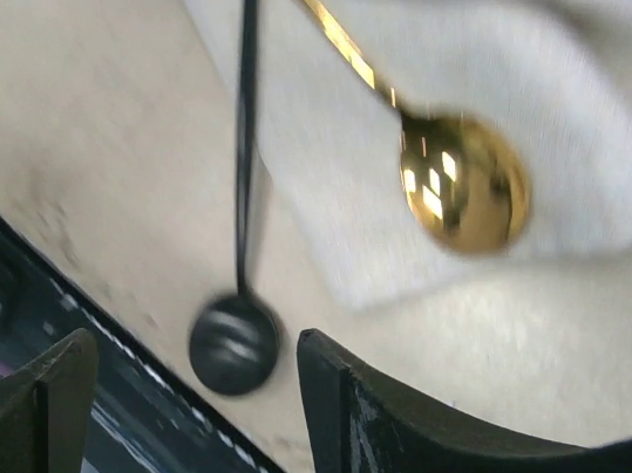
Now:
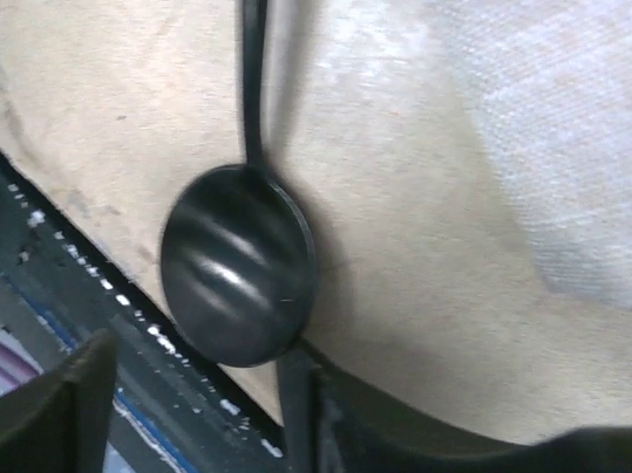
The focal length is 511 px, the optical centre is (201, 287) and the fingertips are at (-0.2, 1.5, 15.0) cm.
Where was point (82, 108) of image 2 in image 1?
[119, 239]
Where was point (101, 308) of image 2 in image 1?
[110, 359]
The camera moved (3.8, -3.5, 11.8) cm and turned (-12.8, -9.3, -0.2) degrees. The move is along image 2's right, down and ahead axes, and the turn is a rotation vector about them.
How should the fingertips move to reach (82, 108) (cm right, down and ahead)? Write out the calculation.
Same point in image 1: (119, 239)
Lens distortion: small
Without the rotation = (119, 239) rotated by (12.8, 9.3, 0.2) degrees = (201, 120)
Shift in x = 201 - 82 = 119 px
Pixels from centre = 201 - 201 = 0 px
Depth = (focal length * move right - pixels from centre * move ahead) / shift = (511 * 3.8 - 0 * 11.8) / 119 = (1941.8 - 0) / 119 = 1941.8 / 119 = 16.3 cm
Right of the camera = (x - centre x) * depth / focal length = (82 - 201) * 16.3 / 511 = -3.8 cm
Down from the camera = (y - centre y) * depth / focal length = (108 - 287) * 16.3 / 511 = -5.7 cm
Offset = (right, down, depth) - fingertips = (-3.8, -5.7, 16.3) - (-0.2, 1.5, 15.0) = (-3.6, -7.2, 1.3) cm
Would the fingertips close on that exact spot? no
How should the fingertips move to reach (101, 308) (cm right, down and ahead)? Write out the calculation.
Same point in image 1: (110, 359)
Lens distortion: small
Without the rotation = (110, 359) rotated by (12.8, 9.3, 0.2) degrees = (194, 244)
Shift in x = 194 - 101 = 93 px
Pixels from centre = 194 - 201 = -7 px
Depth = (focal length * move right - pixels from centre * move ahead) / shift = (511 * 3.8 - (-7) * 11.8) / 93 = (1941.8 - (-82.6)) / 93 = 2024.4 / 93 = 21.8 cm
Right of the camera = (x - centre x) * depth / focal length = (101 - 201) * 21.8 / 511 = -4.3 cm
Down from the camera = (y - centre y) * depth / focal length = (308 - 287) * 21.8 / 511 = 0.9 cm
Offset = (right, down, depth) - fingertips = (-4.3, 0.9, 21.8) - (-0.2, 1.5, 15.0) = (-4.1, -0.6, 6.8) cm
Would the fingertips close on that exact spot? no
